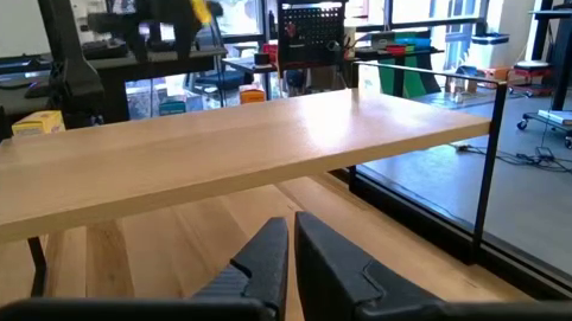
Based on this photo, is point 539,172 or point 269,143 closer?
point 269,143

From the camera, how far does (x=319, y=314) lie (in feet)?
0.26

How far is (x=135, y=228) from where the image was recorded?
46.4 cm

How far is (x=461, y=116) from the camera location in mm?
355

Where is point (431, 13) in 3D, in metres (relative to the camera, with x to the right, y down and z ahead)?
(1.592, -1.625, 4.371)

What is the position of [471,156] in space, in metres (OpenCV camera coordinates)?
(1.503, -0.029, 3.257)

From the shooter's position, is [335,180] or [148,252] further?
[335,180]

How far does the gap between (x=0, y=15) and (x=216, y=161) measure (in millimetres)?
3463

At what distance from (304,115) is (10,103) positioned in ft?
3.13

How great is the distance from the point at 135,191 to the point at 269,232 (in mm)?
162

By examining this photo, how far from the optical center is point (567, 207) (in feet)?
7.74

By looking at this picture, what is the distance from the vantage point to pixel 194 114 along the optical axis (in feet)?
1.32

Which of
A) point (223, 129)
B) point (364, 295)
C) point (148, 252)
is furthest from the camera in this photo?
point (148, 252)

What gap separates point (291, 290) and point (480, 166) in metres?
3.07

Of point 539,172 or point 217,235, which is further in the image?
point 539,172

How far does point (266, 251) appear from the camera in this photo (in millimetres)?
77

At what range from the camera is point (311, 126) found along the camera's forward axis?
0.34 m

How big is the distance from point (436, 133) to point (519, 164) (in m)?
3.16

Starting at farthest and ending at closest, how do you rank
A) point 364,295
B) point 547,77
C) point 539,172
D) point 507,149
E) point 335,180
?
point 547,77 > point 507,149 > point 539,172 > point 335,180 > point 364,295

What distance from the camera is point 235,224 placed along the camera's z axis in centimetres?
46.9

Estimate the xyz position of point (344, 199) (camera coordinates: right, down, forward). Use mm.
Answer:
(78, 53, 530)

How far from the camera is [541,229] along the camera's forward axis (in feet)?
7.02

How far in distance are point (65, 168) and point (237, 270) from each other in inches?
9.65
